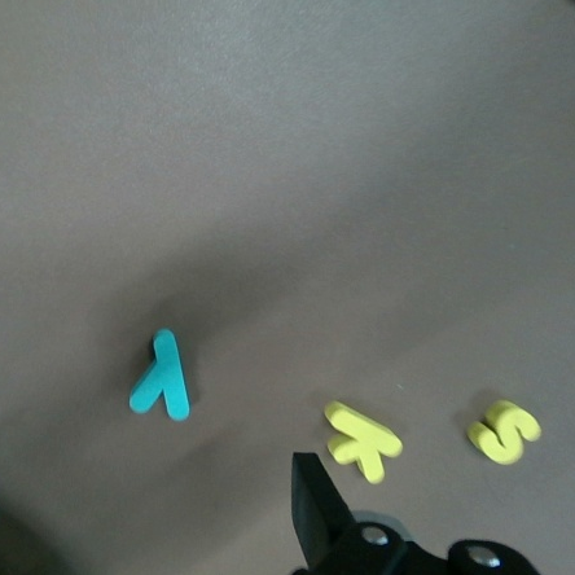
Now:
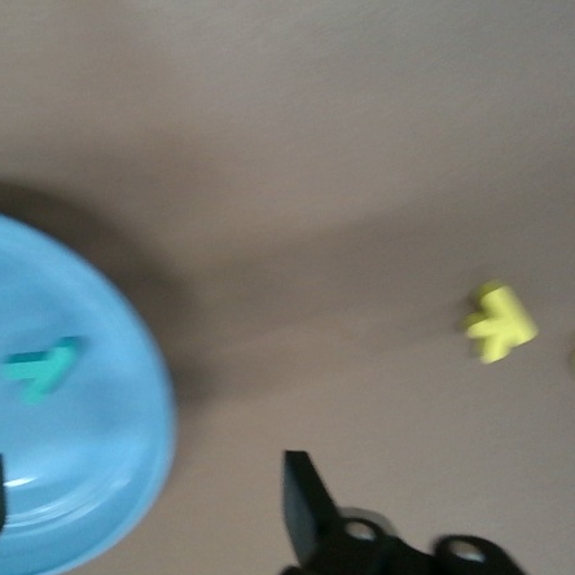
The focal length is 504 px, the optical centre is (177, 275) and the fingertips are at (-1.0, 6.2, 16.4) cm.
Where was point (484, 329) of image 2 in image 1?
[350, 452]
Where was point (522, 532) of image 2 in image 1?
out of view
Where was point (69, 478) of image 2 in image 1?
out of view
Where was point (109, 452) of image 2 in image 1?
out of view
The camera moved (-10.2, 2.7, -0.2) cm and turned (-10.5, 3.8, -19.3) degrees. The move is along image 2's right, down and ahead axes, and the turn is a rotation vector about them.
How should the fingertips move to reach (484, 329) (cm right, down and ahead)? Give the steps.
Same point in image 1: (350, 452)
Lens distortion: small
With the camera's turn undone = (350, 452) rotated by (10.5, -3.8, 19.3) degrees = (258, 391)
Shift in x = 258 - 484 = -226 px
Pixels from centre = 258 - 177 = 81 px
Depth = (focal length * move right - pixels from centre * move ahead) / shift = (504 * (-10.2) - 81 * (-0.2)) / (-226) = (-5140.8 - (-16.2)) / (-226) = -5124.6 / (-226) = 22.7 cm
Right of the camera: about 14.0 cm
Down from the camera: about 2.5 cm
From the fingertips = (right, down, depth) - fingertips = (14.0, 2.5, 22.7) - (-1.0, 6.2, 16.4) = (15.0, -3.7, 6.3) cm
Between the fingers? no
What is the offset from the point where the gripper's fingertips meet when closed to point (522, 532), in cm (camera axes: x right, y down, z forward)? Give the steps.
Same point in image 1: out of view, so can't triangulate
Estimated depth: about 27.4 cm
Right of the camera: about 19.0 cm
Down from the camera: about 14.2 cm
From the fingertips = (right, down, depth) - fingertips = (19.0, 14.2, 27.4) - (-1.0, 6.2, 16.4) = (20.0, 8.0, 11.0) cm
Between the fingers? no
